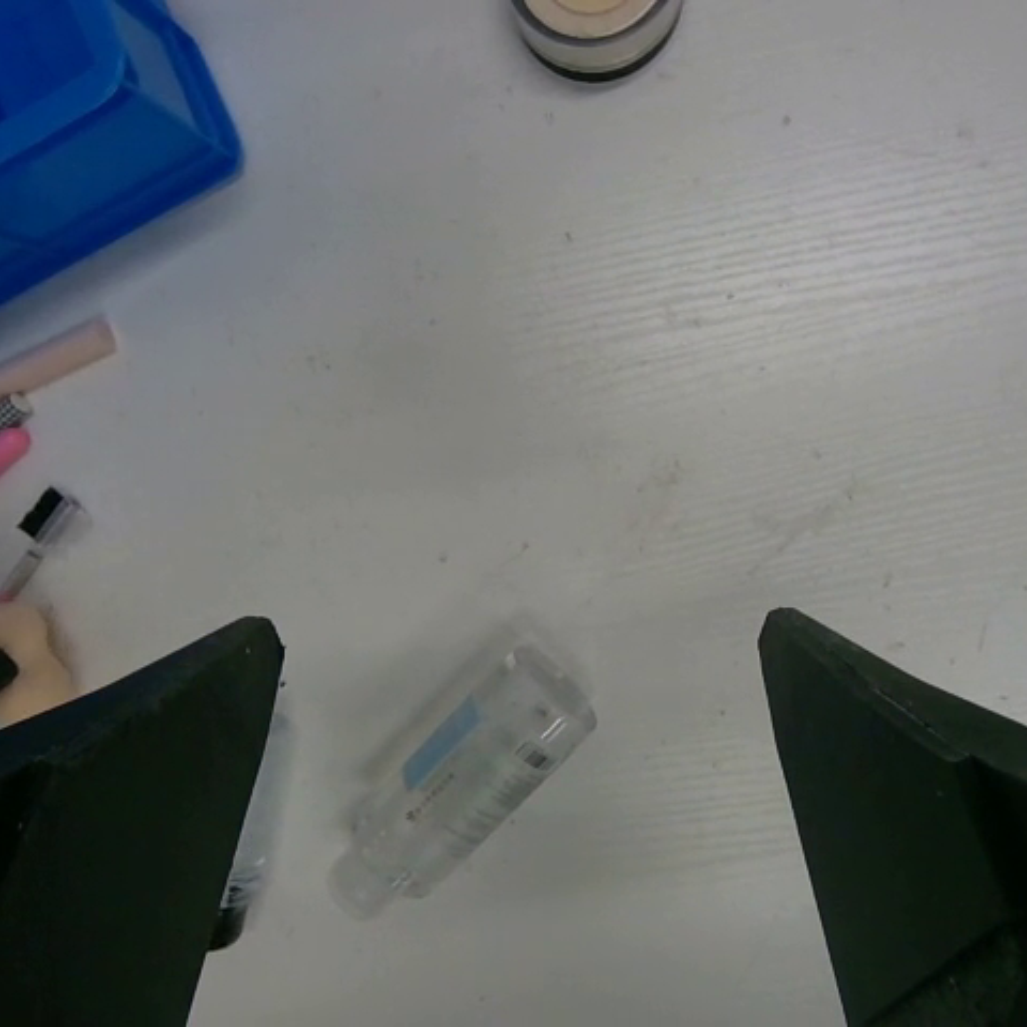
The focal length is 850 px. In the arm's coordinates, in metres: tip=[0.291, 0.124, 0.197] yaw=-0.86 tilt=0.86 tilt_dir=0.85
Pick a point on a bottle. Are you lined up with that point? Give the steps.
Bottle: pixel (527, 717)
Going straight down, the gripper lands at: (608, 558)
Error right in the image ~ -0.026 m
Error up in the image ~ -0.053 m
Image right, in the arm's axes = (cos(yaw), sin(yaw)) = (cos(-0.86), sin(-0.86)) = (0.652, -0.758)
Image up, in the arm's axes = (-sin(yaw), cos(yaw)) = (0.758, 0.652)
Move = error right * image right + error up * image up = -0.026 * (0.652, -0.758) + (-0.053) * (0.758, 0.652) = (-0.057, -0.015) m
Target = tip + move = (0.291, 0.124) + (-0.057, -0.015) = (0.234, 0.109) m
Length of the move = sqrt((-0.057)**2 + (-0.015)**2) = 0.059 m
Lined up (within 0.02 m)? 0.059 >= 0.02, so no
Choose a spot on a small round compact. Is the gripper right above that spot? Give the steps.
Small round compact: pixel (593, 41)
Going straight down, the gripper lands at: (608, 558)
Error right in the image ~ 0.000 m
Error up in the image ~ 0.177 m
Image right, in the arm's axes = (cos(yaw), sin(yaw)) = (cos(-0.86), sin(-0.86)) = (0.652, -0.758)
Image up, in the arm's axes = (-sin(yaw), cos(yaw)) = (0.758, 0.652)
Move = error right * image right + error up * image up = 0.000 * (0.652, -0.758) + 0.177 * (0.758, 0.652) = (0.134, 0.115) m
Target = tip + move = (0.291, 0.124) + (0.134, 0.115) = (0.425, 0.239) m
Length of the move = sqrt(0.134**2 + 0.115**2) = 0.177 m
Lined up (within 0.02 m)? 0.177 >= 0.02, so no
